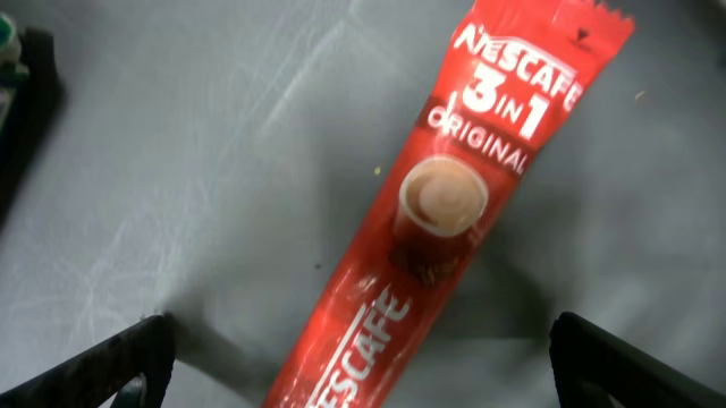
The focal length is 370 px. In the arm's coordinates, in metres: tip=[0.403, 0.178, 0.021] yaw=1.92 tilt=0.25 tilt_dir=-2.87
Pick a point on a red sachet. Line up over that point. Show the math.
Red sachet: at (533, 47)
Where the gripper would land: (361, 334)
Offset right in the picture ~ 0.032 m
Offset up in the picture ~ 0.068 m
Picture right, in the arm's axes = (cos(yaw), sin(yaw)) = (cos(1.92), sin(1.92)) = (-0.342, 0.940)
Picture up, in the arm's axes = (-sin(yaw), cos(yaw)) = (-0.940, -0.342)
Move = offset right * picture right + offset up * picture up = 0.032 * (-0.342, 0.940) + 0.068 * (-0.940, -0.342) = (-0.075, 0.007) m
Goal = tip + move = (0.403, 0.178) + (-0.075, 0.007) = (0.328, 0.185) m
Distance to move = sqrt((-0.075)**2 + 0.007**2) = 0.075 m
Lined up already (within 0.02 m)? 0.075 >= 0.02, so no
